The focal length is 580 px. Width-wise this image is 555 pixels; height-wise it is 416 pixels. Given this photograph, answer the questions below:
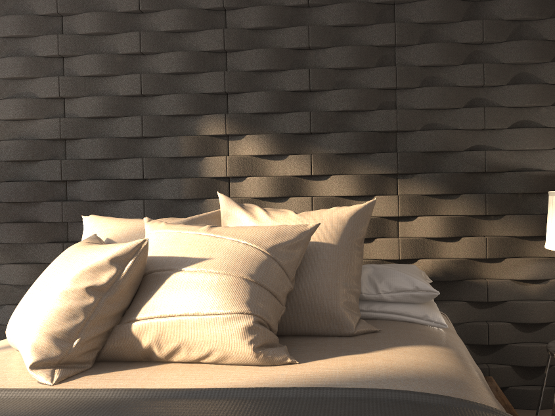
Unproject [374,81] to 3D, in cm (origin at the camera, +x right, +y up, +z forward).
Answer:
(45, 59, 265)

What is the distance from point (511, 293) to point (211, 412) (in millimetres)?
1780

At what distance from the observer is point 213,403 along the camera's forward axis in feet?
4.42

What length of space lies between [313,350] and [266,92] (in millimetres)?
1336

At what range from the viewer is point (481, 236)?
2621 mm

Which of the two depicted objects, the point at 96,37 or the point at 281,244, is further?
the point at 96,37

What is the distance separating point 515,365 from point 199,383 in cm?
167

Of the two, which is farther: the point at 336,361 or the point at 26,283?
the point at 26,283

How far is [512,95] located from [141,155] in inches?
69.6

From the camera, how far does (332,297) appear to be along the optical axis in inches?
77.5

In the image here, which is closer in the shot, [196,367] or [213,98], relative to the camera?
[196,367]

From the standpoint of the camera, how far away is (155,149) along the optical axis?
9.28 feet

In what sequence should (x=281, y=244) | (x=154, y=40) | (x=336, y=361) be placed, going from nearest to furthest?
(x=336, y=361), (x=281, y=244), (x=154, y=40)

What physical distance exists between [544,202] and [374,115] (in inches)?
34.7

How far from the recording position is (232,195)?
279cm

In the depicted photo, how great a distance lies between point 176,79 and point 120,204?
25.8 inches

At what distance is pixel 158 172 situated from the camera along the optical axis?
2803 mm

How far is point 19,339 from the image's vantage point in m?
1.72

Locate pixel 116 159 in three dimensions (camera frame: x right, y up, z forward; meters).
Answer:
(-0.77, 0.23, 2.85)

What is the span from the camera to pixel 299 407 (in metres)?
1.29

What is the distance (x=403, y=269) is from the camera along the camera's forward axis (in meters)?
2.31

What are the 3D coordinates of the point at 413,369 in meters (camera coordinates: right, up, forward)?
(0.39, -0.46, 1.62)

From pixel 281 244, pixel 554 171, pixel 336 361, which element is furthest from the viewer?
pixel 554 171
